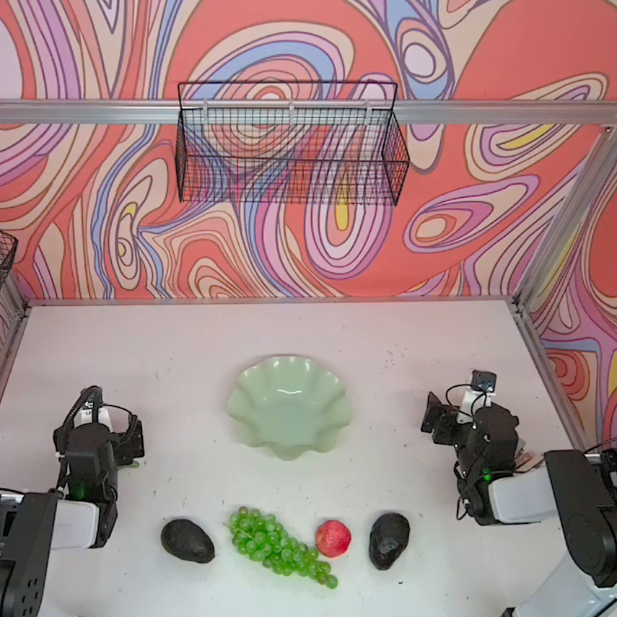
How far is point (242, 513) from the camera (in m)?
0.874
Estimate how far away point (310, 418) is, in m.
1.040
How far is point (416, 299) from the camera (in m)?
1.285
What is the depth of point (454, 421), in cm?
88.0
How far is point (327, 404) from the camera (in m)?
1.029
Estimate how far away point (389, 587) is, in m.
0.833
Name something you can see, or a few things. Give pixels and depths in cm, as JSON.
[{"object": "red apple", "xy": [333, 537], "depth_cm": 83.4}, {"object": "green grape bunch", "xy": [257, 534], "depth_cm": 82.8}]
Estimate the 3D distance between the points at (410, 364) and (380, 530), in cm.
40.6
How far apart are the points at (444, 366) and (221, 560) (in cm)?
61.5
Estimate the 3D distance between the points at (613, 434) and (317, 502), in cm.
57.8
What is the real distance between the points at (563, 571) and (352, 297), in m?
0.802
